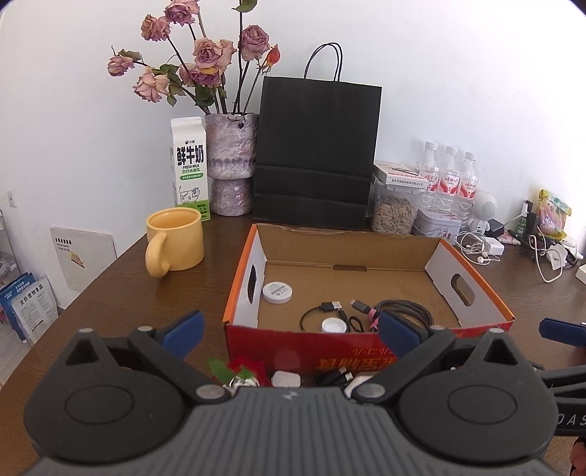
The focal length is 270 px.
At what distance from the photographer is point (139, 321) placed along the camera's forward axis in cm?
30.5

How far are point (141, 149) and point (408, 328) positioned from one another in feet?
2.709

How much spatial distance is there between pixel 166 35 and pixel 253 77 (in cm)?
23.9

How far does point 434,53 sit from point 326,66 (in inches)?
11.51

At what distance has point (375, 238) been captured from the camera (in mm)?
431

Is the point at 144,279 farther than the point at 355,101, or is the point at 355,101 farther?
the point at 355,101

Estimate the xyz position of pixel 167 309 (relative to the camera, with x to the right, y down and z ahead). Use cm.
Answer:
(-16.5, 8.7, 33.2)

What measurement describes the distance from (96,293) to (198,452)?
16.26 inches

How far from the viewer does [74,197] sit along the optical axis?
0.777 m

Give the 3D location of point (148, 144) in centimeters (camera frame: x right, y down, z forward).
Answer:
(-41.3, -29.0, 67.8)

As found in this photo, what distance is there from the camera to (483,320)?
0.285 meters

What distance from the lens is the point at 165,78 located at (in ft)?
1.373

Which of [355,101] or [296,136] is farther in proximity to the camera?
[296,136]

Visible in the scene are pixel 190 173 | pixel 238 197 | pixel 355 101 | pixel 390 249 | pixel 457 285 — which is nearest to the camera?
pixel 457 285

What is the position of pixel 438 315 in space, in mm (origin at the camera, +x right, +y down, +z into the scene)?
(218, 105, 353)

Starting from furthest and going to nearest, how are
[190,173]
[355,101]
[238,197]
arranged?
1. [238,197]
2. [190,173]
3. [355,101]

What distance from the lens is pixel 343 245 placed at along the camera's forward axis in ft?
1.435

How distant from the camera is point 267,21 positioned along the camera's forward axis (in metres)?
0.511

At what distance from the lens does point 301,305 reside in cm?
36.5

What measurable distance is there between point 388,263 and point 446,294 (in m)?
0.116

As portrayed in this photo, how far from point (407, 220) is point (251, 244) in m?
0.387

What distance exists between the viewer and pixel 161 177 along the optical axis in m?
0.717

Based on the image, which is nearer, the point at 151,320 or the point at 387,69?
the point at 151,320
